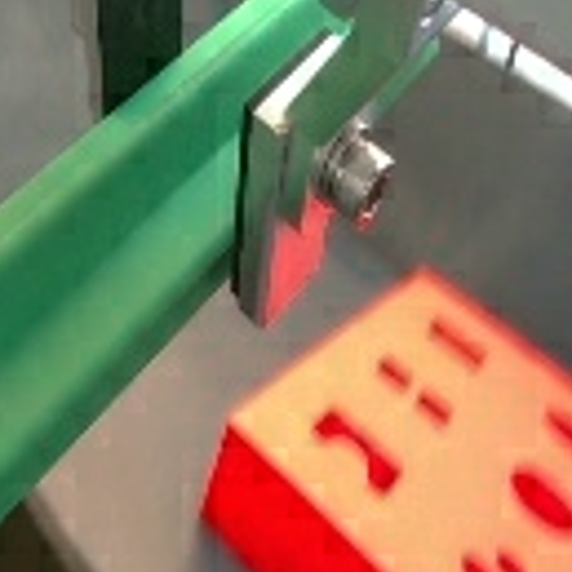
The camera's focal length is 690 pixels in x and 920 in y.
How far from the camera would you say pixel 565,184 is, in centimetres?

54.9

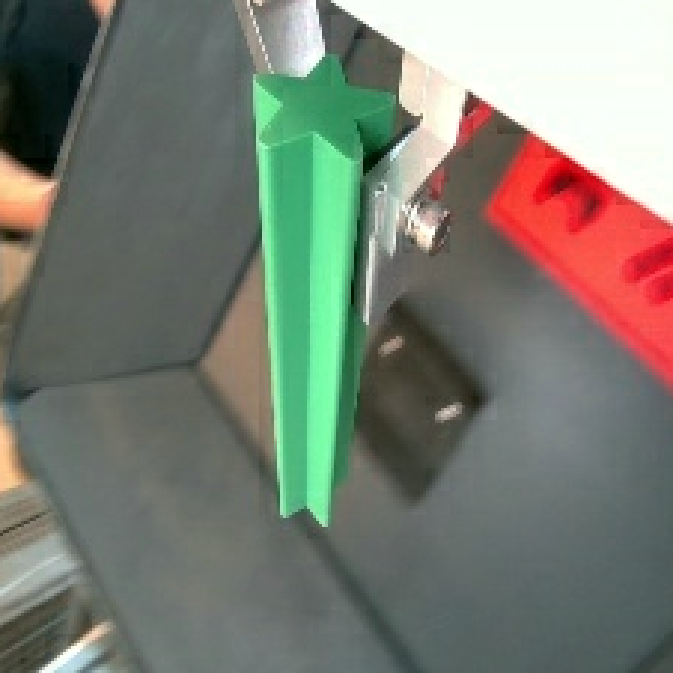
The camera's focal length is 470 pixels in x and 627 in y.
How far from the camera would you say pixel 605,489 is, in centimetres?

40.9

